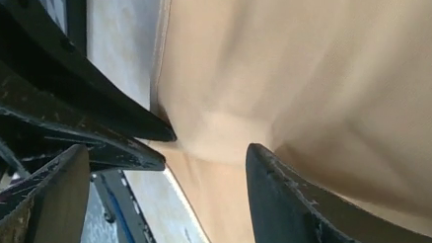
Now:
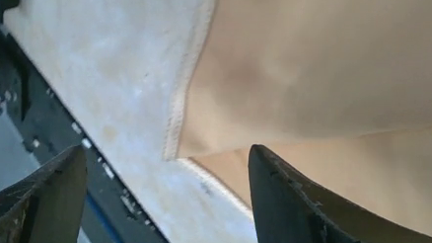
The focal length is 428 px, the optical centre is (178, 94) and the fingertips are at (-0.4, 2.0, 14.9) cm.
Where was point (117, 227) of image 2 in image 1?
out of view
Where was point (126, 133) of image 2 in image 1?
[145, 179]
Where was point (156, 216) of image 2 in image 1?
out of view
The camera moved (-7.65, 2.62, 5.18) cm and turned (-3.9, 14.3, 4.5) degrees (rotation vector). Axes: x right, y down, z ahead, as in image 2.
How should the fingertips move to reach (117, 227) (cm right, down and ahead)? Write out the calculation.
Match in image 1: out of view, so can't triangulate
Depth by eye ≈ 35.7 cm
Right of the camera = (x - centre x) · depth / focal length = (117 - 178) · 35.7 / 428 = -5.1 cm
Down from the camera = (y - centre y) · depth / focal length = (227 - 94) · 35.7 / 428 = 11.1 cm
Offset = (right, down, depth) - fingertips = (-5.1, 11.1, 35.7) - (-0.4, 2.0, 14.9) = (-4.7, 9.1, 20.8) cm
Between the fingers? no
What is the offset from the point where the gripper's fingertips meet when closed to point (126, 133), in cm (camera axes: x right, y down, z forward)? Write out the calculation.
Match in image 1: (145, 179)
Lens distortion: small
Without the rotation = (145, 179) rotated by (3.9, -14.3, -4.5) degrees = (40, 159)
Parallax in x = 40 - 126 = -86 px
Pixels from centre = 40 - 178 = -138 px
Depth = (focal length · move right - pixels from centre · move ahead) / parallax = (428 · (-7.65) - (-138) · 5.18) / (-86) = (-3274.2 - (-714.84)) / (-86) = -2559.36 / (-86) = 29.8 cm
Right of the camera = (x - centre x) · depth / focal length = (126 - 178) · 29.8 / 428 = -3.6 cm
Down from the camera = (y - centre y) · depth / focal length = (133 - 94) · 29.8 / 428 = 2.7 cm
Offset = (right, down, depth) - fingertips = (-3.6, 2.7, 29.8) - (-0.4, 2.0, 14.9) = (-3.2, 0.7, 14.9) cm
Between the fingers? no
